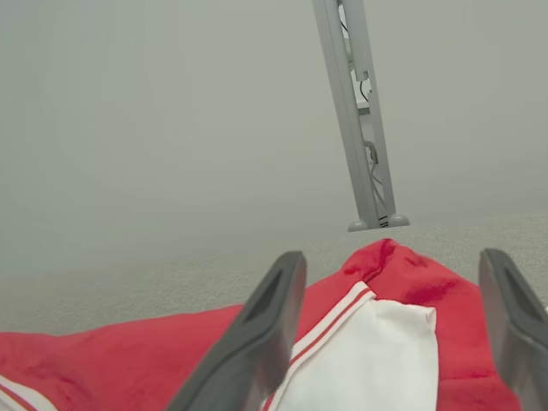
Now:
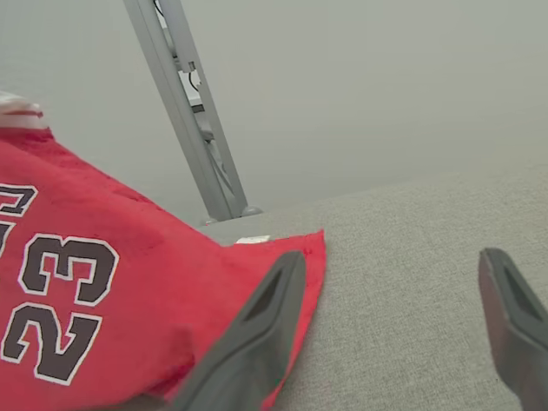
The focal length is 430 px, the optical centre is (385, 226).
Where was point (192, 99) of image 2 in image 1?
[360, 102]
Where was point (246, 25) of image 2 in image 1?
[421, 37]
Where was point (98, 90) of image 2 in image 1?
[281, 93]
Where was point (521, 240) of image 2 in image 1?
out of view
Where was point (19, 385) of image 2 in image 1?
hidden
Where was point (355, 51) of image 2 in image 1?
[527, 65]
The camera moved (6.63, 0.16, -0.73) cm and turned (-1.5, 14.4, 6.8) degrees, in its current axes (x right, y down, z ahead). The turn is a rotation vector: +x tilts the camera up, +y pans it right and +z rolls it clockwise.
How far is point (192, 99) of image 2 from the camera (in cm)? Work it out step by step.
Same point in image 1: (360, 102)
Lens distortion: small
With the camera's turn undone = (360, 102) rotated by (1.5, -14.4, -6.8) degrees = (231, 94)
Shift in x = 231 − 192 = 39 px
Pixels from centre = 231 − 385 = -154 px
Depth = (focal length × move right − pixels from centre × move ahead) / shift = (430 × 6.63 − (-154) × (-0.73)) / 39 = (2850.9 − 112.42) / 39 = 2738.48 / 39 = 70.2 cm
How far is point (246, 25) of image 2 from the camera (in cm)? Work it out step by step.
Same point in image 1: (421, 37)
Lens distortion: small
With the camera's turn undone = (421, 37) rotated by (1.5, -14.4, -6.8) degrees = (288, 23)
Shift in x = 288 − 246 = 42 px
Pixels from centre = 288 − 385 = -97 px
Depth = (focal length × move right − pixels from centre × move ahead) / shift = (430 × 6.63 − (-97) × (-0.73)) / 42 = (2850.9 − 70.81) / 42 = 2780.09 / 42 = 66.2 cm
